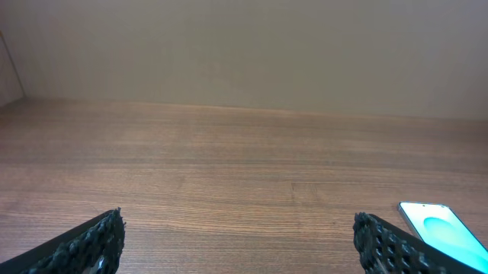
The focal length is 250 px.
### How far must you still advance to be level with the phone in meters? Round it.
0.16 metres

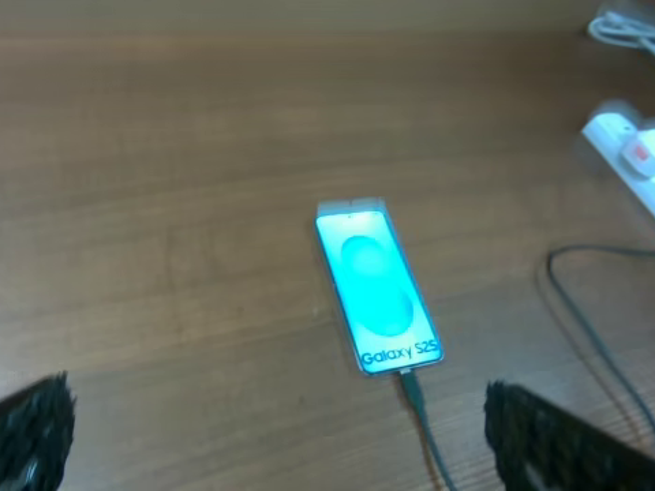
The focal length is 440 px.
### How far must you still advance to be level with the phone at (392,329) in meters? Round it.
0.21 metres

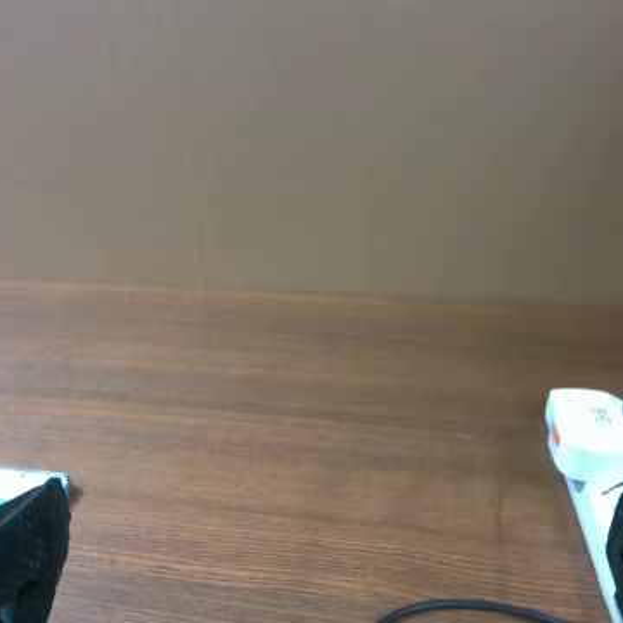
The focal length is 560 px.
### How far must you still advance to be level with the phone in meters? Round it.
0.20 metres

